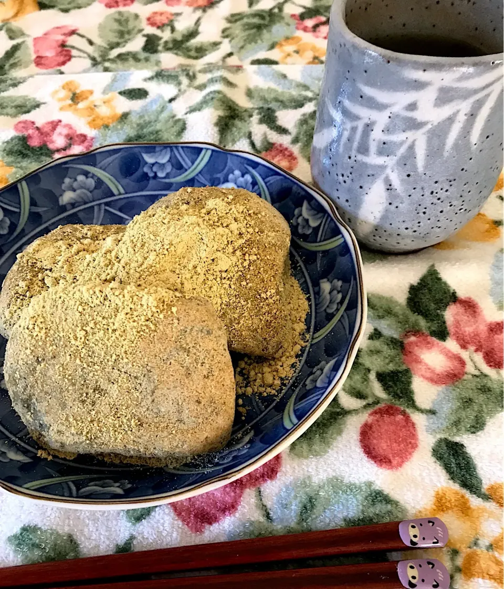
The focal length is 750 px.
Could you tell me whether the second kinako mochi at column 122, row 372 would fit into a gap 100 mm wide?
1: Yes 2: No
1

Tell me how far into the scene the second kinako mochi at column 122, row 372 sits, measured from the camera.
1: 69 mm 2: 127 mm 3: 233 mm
3

